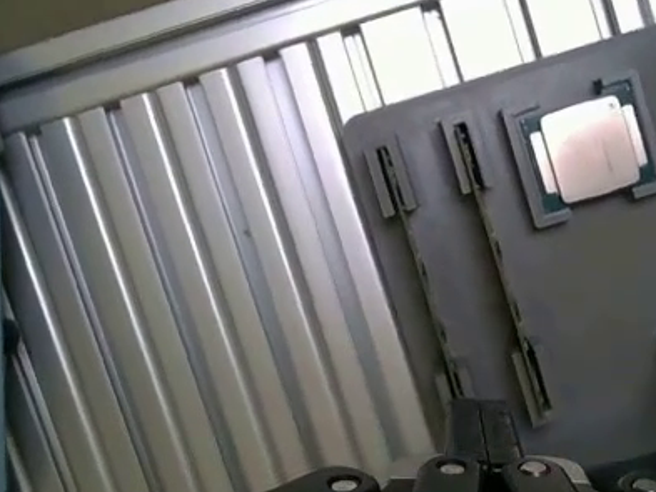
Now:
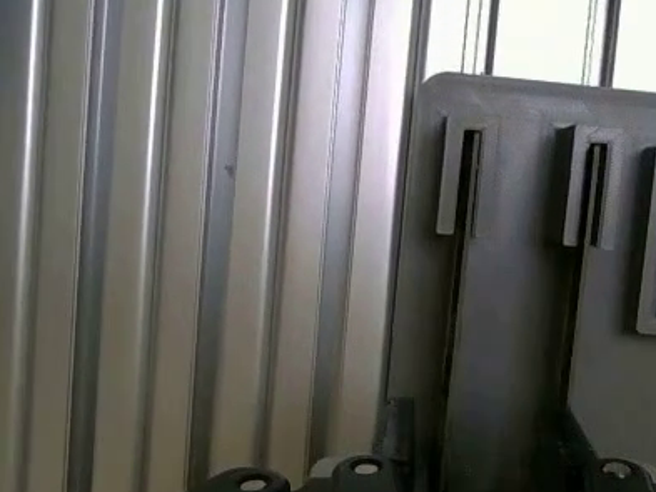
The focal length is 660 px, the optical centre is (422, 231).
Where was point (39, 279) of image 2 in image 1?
[156, 349]
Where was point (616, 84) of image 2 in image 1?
[466, 77]
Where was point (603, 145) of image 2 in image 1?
[461, 124]
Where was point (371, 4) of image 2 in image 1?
[291, 92]
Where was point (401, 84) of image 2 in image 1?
[331, 133]
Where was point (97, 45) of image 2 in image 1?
[133, 189]
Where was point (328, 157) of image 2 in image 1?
[304, 199]
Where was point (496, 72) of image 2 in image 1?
[387, 102]
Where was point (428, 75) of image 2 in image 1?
[344, 122]
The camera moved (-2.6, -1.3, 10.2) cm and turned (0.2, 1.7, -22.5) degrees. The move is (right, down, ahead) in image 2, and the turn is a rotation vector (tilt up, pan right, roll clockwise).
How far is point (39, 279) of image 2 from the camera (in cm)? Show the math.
Same point in image 1: (156, 349)
Lens distortion: small
Corrected for the turn = (156, 349) rotated by (-0.2, -1.7, 22.5) degrees = (107, 237)
Shift in x = 107 − 39 = 68 px
Pixels from centre = 107 − 422 = -315 px
Depth = (focal length × move right − pixels from centre × move ahead) ÷ shift = (660 × (-2.6) − (-315) × 10.2) ÷ 68 = (-1716 − (-3213)) ÷ 68 = 1497 ÷ 68 = 22.0 cm
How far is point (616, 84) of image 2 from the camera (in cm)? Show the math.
Same point in image 1: (466, 77)
Lens distortion: small
Corrected for the turn = (466, 77) rotated by (-0.2, -1.7, 22.5) degrees = (502, 104)
Shift in x = 502 − 616 = -114 px
Pixels from centre = 502 − 422 = 80 px
Depth = (focal length × move right − pixels from centre × move ahead) ÷ shift = (660 × (-2.6) − 80 × 10.2) ÷ (-114) = (-1716 − 816) ÷ (-114) = -2532 ÷ (-114) = 22.2 cm
